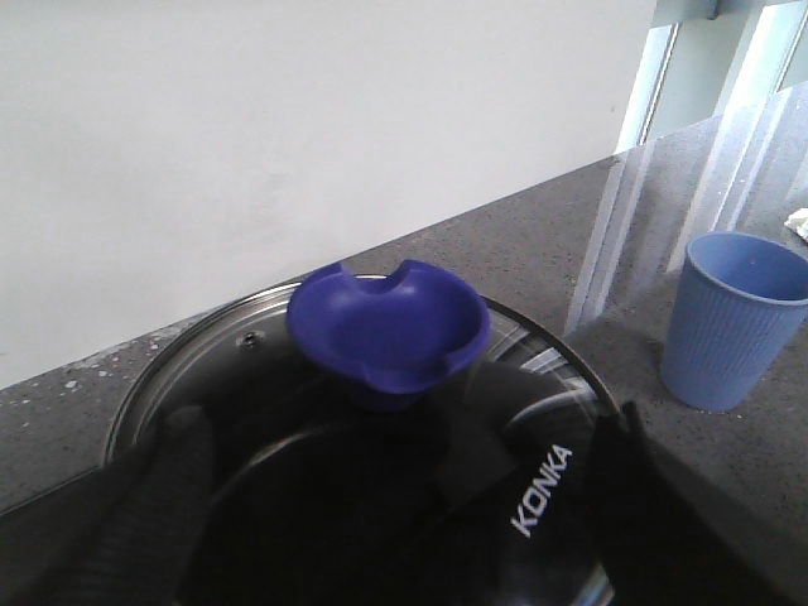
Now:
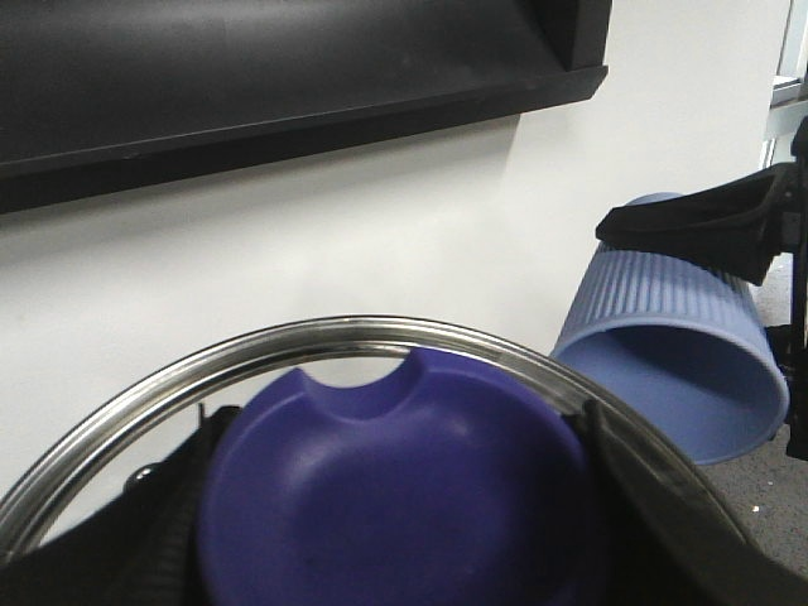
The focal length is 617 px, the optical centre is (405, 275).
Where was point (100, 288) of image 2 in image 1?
out of view
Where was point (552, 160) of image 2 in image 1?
out of view
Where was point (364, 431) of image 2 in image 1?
moved
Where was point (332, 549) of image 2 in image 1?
moved
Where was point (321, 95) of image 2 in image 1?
out of view
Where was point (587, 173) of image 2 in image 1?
out of view
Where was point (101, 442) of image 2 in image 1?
moved
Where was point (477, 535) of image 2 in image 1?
moved
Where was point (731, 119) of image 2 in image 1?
out of view
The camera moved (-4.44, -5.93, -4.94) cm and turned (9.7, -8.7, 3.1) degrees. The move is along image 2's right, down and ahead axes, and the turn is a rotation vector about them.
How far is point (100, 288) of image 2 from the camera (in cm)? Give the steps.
In image 1: out of view, so can't triangulate
Estimated depth ~ 36.0 cm
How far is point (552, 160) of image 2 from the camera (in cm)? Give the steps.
In image 1: out of view, so can't triangulate
Estimated depth ~ 55.2 cm
